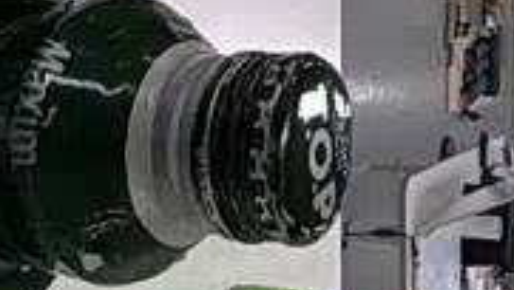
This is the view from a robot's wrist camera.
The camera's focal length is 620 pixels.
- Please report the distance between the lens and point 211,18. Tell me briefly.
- Somewhere near 32.4 centimetres.
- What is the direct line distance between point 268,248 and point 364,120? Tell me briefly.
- I'd say 282.6 centimetres.
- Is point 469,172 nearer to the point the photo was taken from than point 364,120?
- yep
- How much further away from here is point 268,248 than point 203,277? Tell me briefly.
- About 6.3 centimetres.
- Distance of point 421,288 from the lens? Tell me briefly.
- Roughly 111.3 centimetres from the viewpoint.
